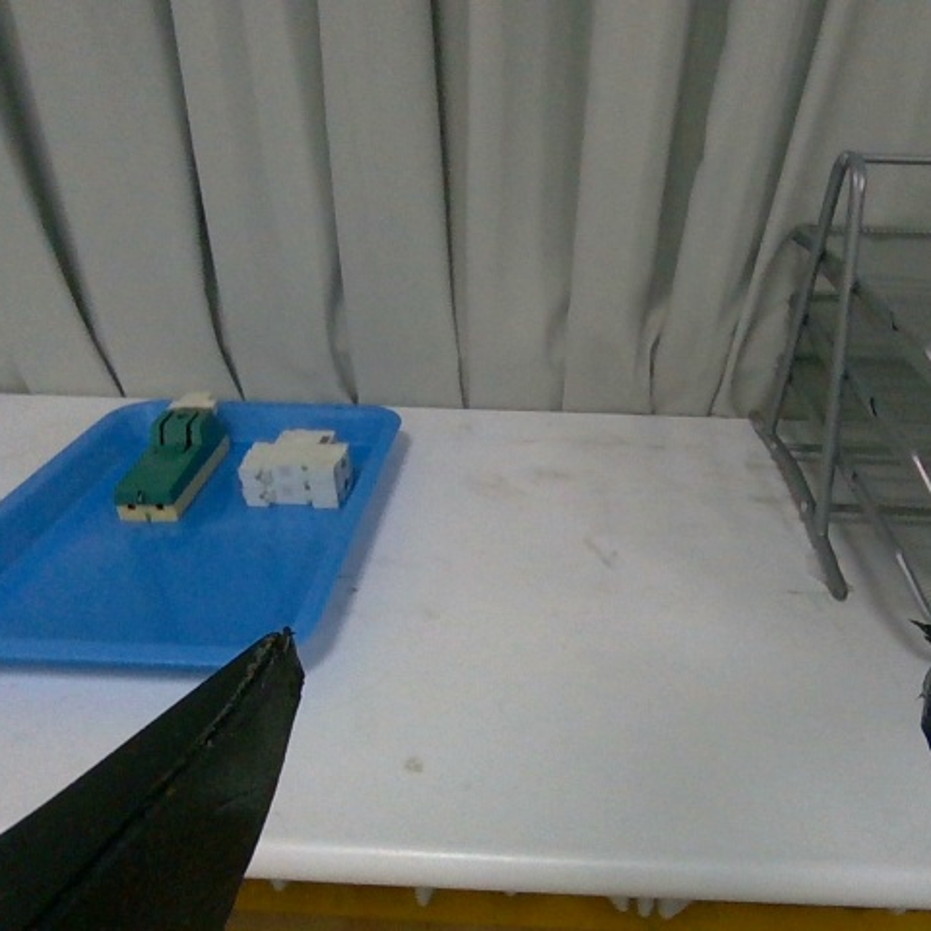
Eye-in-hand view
Teleop here, how wide is the green block so I can set the jaws in centimetres? Roughly 5.4 cm
Depth to the green block, please. (in centimetres) Roughly 59.4 cm
